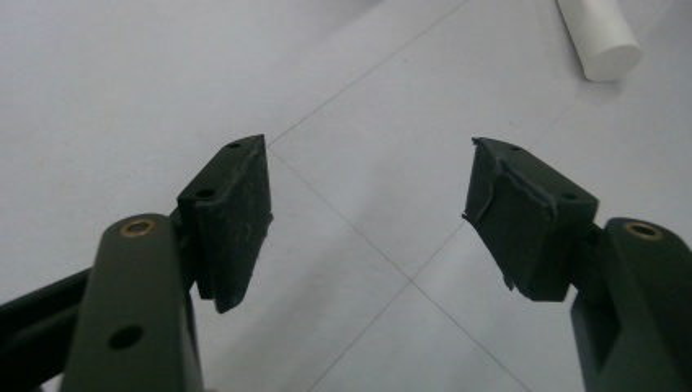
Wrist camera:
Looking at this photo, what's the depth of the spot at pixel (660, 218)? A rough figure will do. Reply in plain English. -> That's 158mm.
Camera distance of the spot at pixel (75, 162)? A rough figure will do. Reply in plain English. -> It's about 167mm away.
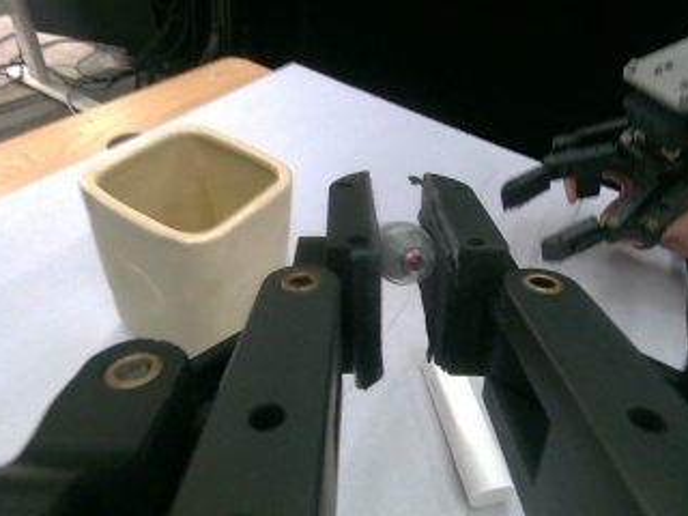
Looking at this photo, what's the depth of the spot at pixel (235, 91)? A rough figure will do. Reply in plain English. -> That's 541mm.
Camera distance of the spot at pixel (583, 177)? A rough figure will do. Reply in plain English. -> It's about 353mm away.
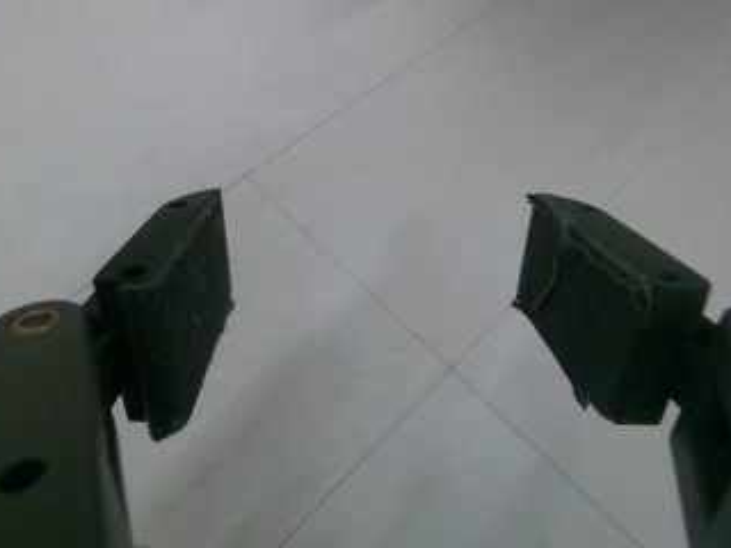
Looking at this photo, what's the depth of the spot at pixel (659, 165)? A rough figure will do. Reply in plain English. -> That's 184mm.
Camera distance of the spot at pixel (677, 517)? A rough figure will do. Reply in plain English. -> It's about 129mm away.
